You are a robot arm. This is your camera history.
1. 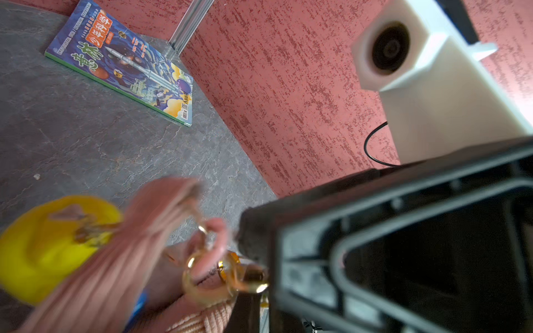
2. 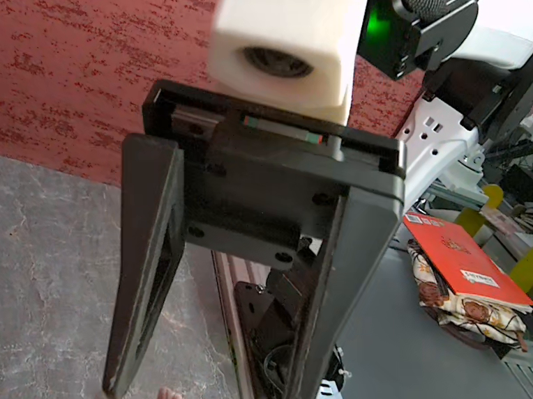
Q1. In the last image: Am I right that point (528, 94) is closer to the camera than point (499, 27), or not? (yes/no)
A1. No

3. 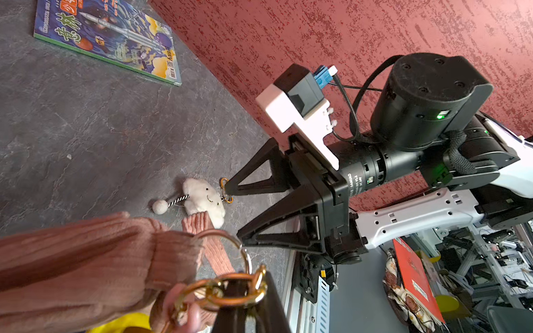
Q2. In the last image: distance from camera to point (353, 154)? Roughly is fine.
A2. 10 inches

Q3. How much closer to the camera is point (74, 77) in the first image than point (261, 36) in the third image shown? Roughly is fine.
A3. 12 inches

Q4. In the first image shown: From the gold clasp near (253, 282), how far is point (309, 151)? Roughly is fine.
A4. 23 inches

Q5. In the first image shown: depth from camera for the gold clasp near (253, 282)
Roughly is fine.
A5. 3 inches

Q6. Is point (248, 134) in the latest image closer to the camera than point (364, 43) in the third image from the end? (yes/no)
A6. No

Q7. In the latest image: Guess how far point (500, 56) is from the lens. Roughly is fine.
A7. 22 inches

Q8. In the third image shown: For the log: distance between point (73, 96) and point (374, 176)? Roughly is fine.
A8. 18 inches

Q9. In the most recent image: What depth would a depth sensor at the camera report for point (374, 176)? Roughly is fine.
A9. 10 inches

